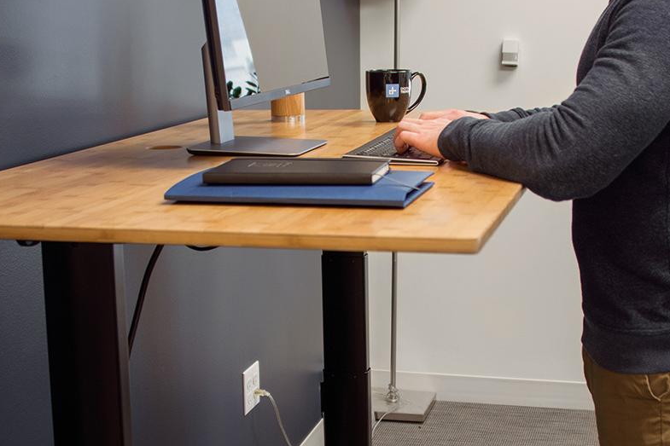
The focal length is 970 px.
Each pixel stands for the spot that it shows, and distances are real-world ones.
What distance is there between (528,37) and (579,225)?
2050 mm

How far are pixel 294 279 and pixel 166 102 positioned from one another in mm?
981

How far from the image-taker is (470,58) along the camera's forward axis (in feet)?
11.5

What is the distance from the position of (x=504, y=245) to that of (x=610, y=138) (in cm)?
237

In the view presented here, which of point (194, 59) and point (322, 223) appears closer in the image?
point (322, 223)

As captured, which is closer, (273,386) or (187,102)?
(187,102)

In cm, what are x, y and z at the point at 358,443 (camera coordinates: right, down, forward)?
(5, 48, 216)

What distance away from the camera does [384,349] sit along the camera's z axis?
3745mm

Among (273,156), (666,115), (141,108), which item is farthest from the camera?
(141,108)

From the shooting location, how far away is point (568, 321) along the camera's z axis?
3.59m

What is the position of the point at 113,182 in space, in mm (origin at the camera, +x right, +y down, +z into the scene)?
(-301, -56, 1301)

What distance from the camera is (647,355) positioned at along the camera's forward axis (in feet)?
4.75

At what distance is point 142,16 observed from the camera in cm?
195

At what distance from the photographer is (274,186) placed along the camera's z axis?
1.16m

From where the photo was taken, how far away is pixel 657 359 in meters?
1.44

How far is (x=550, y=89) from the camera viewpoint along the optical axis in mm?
3476

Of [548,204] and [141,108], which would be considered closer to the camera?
[141,108]

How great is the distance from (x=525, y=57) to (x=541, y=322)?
96cm

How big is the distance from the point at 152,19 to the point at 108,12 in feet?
0.63

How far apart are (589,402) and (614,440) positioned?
82.9 inches

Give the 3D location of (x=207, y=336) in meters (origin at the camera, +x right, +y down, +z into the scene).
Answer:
(-0.30, 0.27, 2.26)

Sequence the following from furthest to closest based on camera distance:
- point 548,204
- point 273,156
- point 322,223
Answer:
point 548,204
point 273,156
point 322,223

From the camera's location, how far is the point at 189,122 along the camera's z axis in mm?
2188
